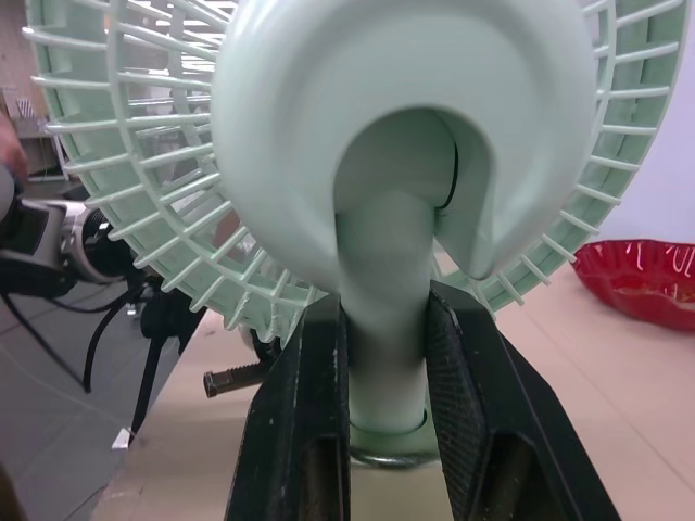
camera range to the spot at (286, 220) (meters) = 0.060
the spot at (101, 52) depth (from camera) (meters) = 0.084
measured depth of the spot at (202, 215) (meters) = 0.105
camera depth of the spot at (400, 151) (meters) = 0.064
the spot at (380, 421) camera range (meters) = 0.097
distance the spot at (149, 51) to the spot at (400, 151) (meters) = 0.063
camera proximity the spot at (388, 85) vs the spot at (149, 51) = spot at (388, 85)
